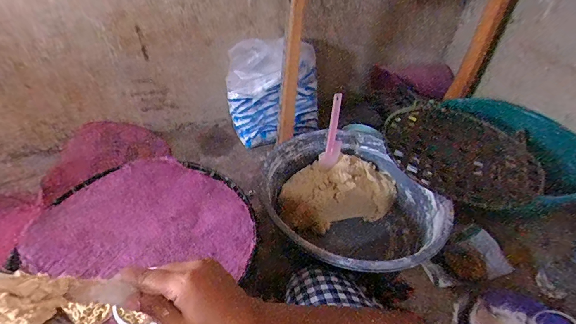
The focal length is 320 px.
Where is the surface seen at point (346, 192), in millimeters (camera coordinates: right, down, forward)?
(147, 78, 821)

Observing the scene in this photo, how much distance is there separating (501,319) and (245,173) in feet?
2.42

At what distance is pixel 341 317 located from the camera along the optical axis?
338mm

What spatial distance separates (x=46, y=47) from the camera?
32.32 inches

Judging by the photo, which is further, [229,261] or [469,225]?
[469,225]

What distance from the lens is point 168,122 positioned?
3.504 feet

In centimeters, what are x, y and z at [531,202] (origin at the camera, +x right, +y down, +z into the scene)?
(58.2, 9.7, 77.7)

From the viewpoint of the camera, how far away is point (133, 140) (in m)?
1.03

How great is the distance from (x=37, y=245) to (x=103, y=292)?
0.32m

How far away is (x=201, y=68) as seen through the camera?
100.1cm

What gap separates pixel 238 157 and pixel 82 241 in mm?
586

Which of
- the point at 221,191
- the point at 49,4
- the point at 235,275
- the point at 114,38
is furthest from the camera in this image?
the point at 114,38

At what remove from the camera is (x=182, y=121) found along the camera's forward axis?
1.09 meters

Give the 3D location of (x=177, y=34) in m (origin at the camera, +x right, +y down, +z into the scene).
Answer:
(-0.308, -0.356, 0.909)

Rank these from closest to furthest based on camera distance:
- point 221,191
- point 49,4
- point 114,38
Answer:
point 221,191, point 49,4, point 114,38

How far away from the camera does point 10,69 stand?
825 millimetres

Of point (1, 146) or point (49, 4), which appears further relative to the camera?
point (1, 146)

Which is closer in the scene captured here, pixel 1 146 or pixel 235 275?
pixel 235 275

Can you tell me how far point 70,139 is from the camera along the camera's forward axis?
3.168 feet

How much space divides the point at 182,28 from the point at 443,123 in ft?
2.53

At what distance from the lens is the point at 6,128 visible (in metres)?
0.91

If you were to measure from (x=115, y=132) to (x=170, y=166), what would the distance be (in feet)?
1.57

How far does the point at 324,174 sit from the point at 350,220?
136 millimetres
